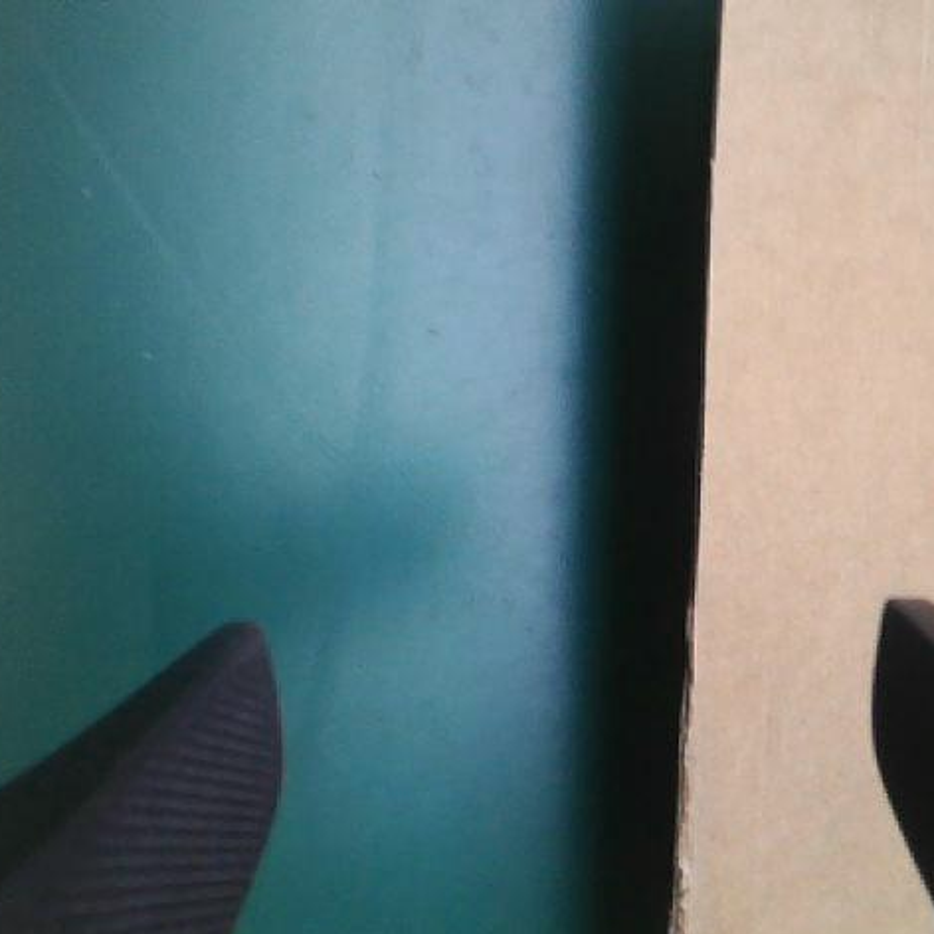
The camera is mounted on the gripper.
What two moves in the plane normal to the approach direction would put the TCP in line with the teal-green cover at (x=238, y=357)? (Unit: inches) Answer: Left: 2.6 inches / up: 0.6 inches.
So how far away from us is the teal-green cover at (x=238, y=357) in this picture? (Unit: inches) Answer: 7.8 inches.
